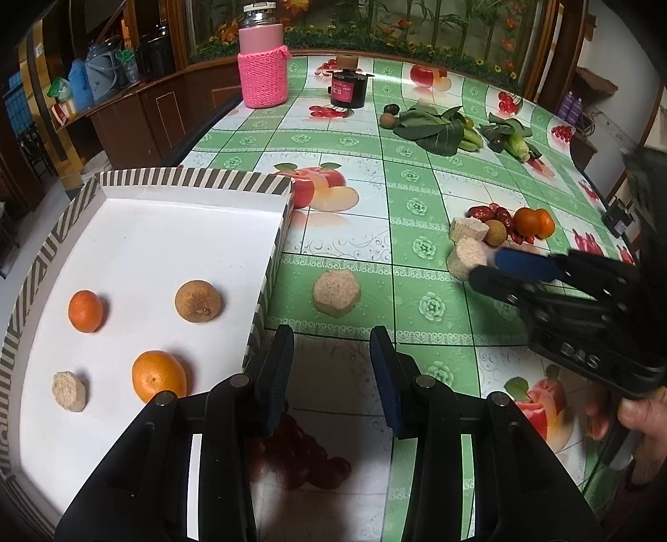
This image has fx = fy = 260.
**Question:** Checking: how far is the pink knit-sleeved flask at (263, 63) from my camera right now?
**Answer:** 10.9 in

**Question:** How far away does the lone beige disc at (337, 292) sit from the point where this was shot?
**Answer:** 6.3 in

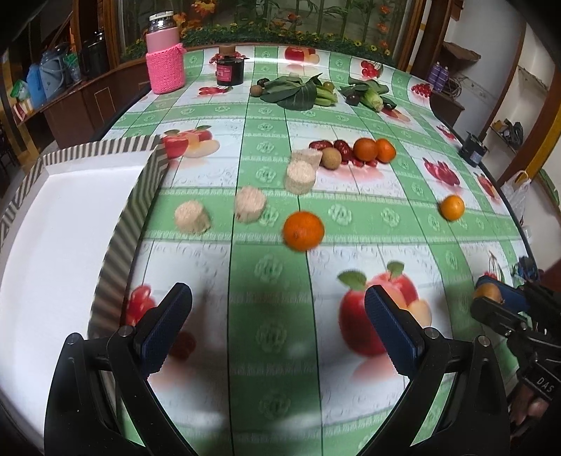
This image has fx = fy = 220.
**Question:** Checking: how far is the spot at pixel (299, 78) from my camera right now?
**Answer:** 13.5 in

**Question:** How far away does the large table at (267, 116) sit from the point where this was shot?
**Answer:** 11.5 in

